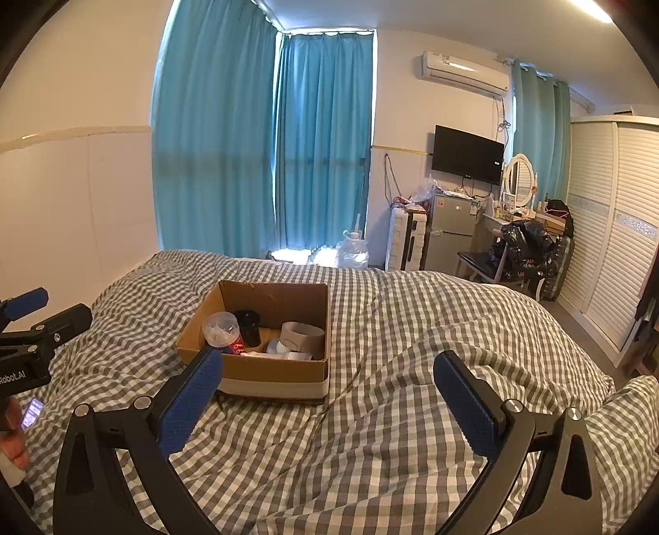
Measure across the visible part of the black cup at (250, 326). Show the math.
Physical span ≈ 7.8 cm
Edge pixels: (244, 309), (258, 346)
Span in pixels = sqrt((258 - 244)^2 + (346 - 309)^2) = 40 px
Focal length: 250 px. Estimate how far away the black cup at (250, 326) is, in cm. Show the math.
Depth = focal length * physical span / span in pixels = 250 * 7.8 / 40 = 48.8 cm
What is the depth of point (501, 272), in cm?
132.2
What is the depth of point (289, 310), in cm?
49.4
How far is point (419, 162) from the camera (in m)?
2.11
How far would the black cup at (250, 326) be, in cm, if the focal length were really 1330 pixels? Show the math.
Depth = focal length * physical span / span in pixels = 1330 * 7.8 / 40 = 259.4 cm
